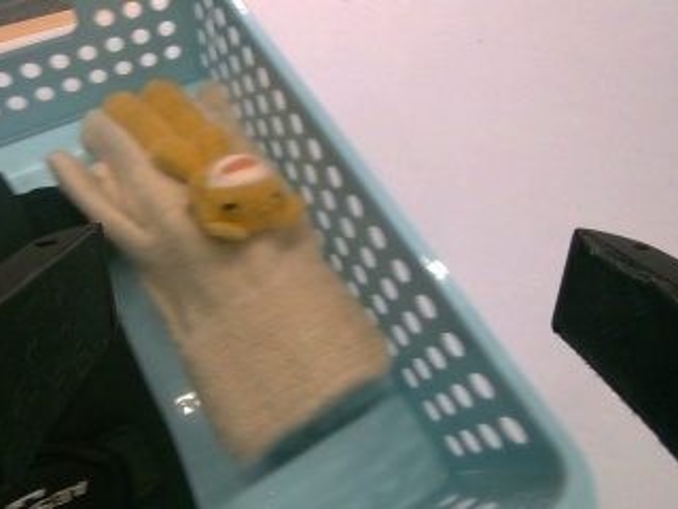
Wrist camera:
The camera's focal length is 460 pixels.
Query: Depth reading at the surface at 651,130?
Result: 30.8 centimetres
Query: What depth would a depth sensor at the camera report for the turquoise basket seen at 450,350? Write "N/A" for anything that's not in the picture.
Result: 15.8 centimetres
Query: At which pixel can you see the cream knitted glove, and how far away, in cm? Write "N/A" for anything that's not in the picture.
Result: 263,319, 17.4 centimetres
